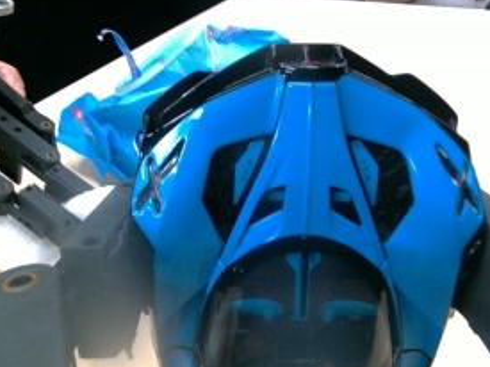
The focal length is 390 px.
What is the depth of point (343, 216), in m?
0.065
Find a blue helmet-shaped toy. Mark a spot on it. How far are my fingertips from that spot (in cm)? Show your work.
Where the fingertips would meet: pixel (286, 202), depth: about 11.2 cm
Blue helmet-shaped toy: pixel (307, 209), depth: about 6.5 cm
Ahead = object depth - fingertip depth = 6.5 - 11.2 = -4.7 cm
Right of the fingertips: about 0.0 cm
Down from the fingertips: about -0.2 cm
Distance = sqrt(ahead^2 + right^2 + down^2) = sqrt((-4.7)^2 + 0.0^2 + (-0.2)^2) = 4.7 cm
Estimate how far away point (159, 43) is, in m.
0.581
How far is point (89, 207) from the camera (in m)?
0.204
